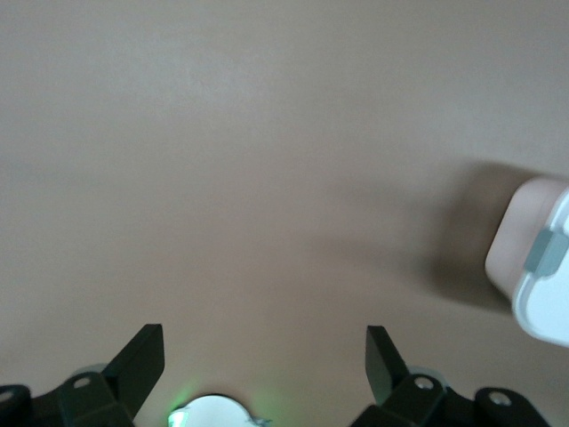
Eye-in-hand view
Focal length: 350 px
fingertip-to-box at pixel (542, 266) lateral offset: Right 13.6 inches
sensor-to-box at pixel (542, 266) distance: 17.6 inches
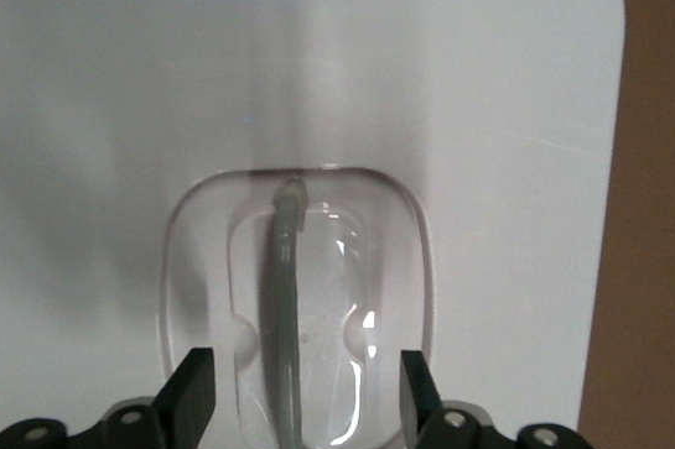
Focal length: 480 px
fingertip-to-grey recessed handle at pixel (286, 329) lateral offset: Left 0.4 inches
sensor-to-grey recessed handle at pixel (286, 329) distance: 7.5 inches
